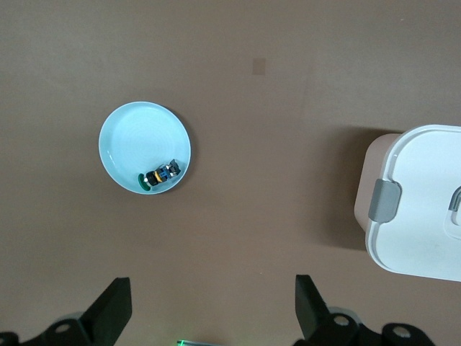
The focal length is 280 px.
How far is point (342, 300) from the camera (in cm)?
62.7
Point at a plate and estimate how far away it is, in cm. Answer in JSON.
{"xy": [142, 136], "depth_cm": 55.9}
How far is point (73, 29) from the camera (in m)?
0.52
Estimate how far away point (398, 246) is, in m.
0.43
